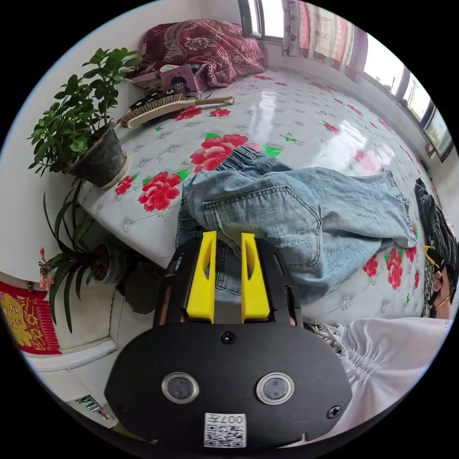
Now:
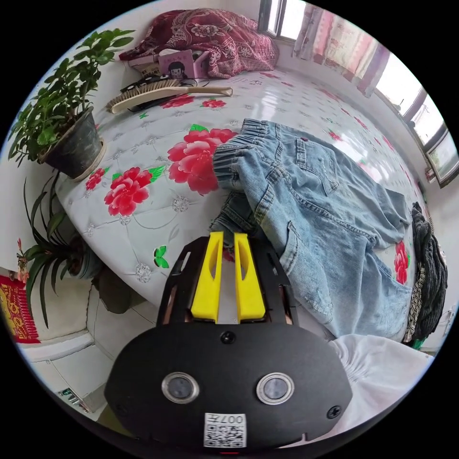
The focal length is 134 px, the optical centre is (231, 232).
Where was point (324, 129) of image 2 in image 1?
[319, 122]
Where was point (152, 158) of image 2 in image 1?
[178, 163]
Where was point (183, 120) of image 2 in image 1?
[197, 130]
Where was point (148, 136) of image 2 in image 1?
[169, 146]
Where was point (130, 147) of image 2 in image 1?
[154, 156]
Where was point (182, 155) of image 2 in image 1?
[203, 159]
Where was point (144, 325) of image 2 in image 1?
hidden
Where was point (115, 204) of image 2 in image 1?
[150, 202]
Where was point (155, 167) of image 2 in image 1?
[182, 170]
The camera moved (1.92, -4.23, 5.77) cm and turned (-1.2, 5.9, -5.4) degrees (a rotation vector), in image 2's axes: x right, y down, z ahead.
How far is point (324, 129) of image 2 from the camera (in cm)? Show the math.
In image 1: (319, 122)
Lens distortion: too large to triangulate
Depth by eye ≈ 34.1 cm
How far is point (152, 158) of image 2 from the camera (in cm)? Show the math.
In image 1: (178, 163)
Lens distortion: too large to triangulate
Depth by eye ≈ 25.4 cm
